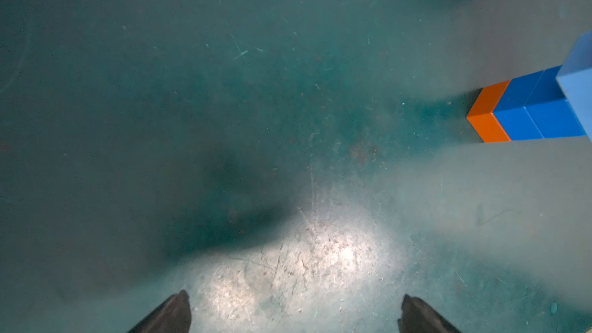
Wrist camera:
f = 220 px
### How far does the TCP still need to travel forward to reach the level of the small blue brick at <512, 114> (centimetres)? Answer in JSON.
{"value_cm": 9.1}

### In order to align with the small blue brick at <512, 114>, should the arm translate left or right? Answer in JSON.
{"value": "right"}

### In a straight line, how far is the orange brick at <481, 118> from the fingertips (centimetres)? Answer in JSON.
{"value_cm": 18.7}

